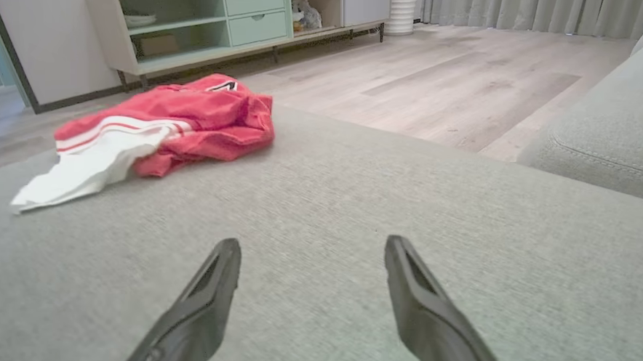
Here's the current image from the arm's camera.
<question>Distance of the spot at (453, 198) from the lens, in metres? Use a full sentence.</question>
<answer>The spot at (453, 198) appears at a camera distance of 0.240 m.</answer>
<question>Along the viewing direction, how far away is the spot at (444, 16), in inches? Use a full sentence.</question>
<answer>The spot at (444, 16) appears at a camera distance of 139.9 in.</answer>
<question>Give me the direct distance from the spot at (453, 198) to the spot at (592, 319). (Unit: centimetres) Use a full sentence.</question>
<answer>As the crow flies, the spot at (453, 198) to the spot at (592, 319) is 10.8 cm.</answer>
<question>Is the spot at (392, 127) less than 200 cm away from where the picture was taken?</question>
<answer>yes</answer>
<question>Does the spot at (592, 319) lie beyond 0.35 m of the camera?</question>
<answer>no</answer>
